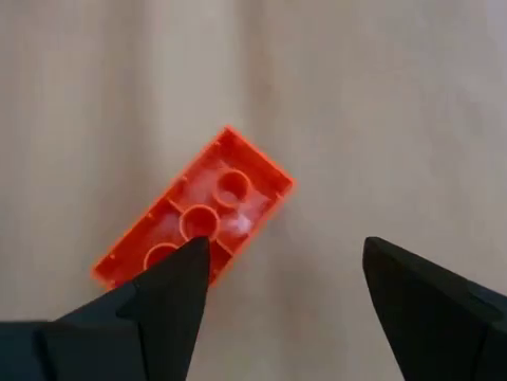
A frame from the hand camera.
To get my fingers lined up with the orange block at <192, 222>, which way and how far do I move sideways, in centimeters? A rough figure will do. Left by 3 centimeters
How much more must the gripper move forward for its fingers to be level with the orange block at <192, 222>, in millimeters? 9 millimeters
